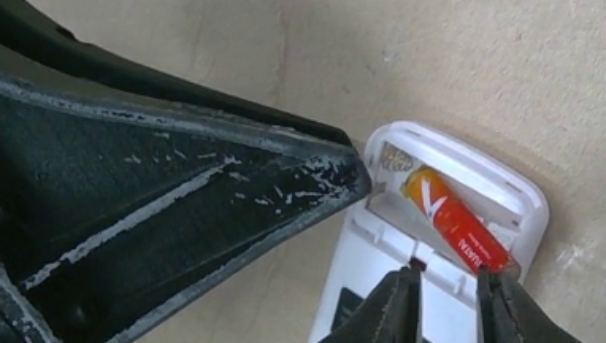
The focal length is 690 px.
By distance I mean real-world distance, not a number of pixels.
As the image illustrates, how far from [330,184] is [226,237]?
1.11 inches

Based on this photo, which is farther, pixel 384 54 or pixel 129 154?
pixel 384 54

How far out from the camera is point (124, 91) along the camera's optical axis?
0.167 metres

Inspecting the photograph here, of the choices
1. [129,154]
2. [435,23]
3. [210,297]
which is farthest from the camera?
[210,297]

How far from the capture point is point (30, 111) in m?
0.163

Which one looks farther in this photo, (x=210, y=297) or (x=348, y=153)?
(x=210, y=297)

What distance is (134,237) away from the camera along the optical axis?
0.570 ft

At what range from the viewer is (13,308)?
0.164m

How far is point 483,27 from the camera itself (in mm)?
179

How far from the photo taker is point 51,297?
17.0cm

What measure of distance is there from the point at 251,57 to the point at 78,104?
0.090m

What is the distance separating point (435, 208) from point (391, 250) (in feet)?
0.078

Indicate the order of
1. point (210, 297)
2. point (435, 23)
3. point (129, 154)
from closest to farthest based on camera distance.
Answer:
1. point (129, 154)
2. point (435, 23)
3. point (210, 297)

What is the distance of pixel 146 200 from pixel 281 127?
35 millimetres

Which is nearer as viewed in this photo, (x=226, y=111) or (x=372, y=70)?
(x=226, y=111)

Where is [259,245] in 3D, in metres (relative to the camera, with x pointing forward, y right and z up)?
(0.176, -0.010, -0.018)

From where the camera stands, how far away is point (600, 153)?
16.2 centimetres

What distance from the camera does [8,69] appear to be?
15.3 cm

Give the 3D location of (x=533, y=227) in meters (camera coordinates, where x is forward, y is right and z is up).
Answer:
(0.163, 0.056, -0.014)

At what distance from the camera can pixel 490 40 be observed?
0.583 feet

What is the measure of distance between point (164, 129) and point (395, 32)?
73mm

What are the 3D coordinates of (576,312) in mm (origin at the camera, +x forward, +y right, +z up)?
(174, 72, -38)

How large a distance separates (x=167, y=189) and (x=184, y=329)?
0.432ft
